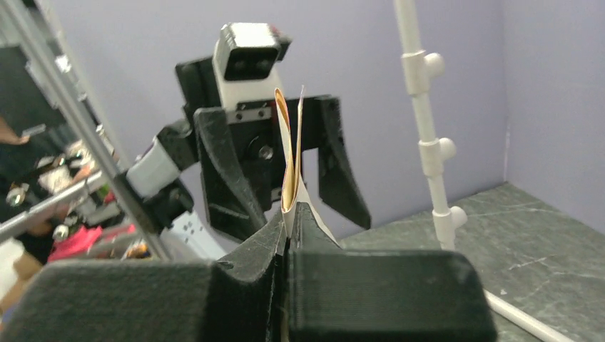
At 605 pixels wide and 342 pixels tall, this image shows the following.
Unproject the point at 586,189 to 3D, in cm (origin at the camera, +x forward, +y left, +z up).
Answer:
(67.9, -61.9, -4.5)

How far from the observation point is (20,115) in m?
0.739

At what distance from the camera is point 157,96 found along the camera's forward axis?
74.9cm

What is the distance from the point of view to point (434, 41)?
0.756m

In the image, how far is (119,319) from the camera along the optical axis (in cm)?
3.0

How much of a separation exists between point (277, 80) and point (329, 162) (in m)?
0.087

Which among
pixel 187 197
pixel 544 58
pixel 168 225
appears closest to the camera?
pixel 168 225

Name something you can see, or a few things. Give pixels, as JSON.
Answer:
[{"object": "letter", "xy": [289, 164]}]

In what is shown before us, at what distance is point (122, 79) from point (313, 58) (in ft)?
1.499

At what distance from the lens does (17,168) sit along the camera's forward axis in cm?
126.8

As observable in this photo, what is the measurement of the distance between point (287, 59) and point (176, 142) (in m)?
0.431

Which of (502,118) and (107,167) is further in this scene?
(502,118)

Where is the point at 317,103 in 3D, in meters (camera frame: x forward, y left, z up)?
(0.286, -0.008, 0.061)

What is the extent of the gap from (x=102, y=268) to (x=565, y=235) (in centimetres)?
89.2

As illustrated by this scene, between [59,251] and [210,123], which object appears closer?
[210,123]

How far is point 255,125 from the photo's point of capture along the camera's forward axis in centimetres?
27.0

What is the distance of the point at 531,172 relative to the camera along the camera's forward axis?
828 millimetres

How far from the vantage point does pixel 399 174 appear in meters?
0.872
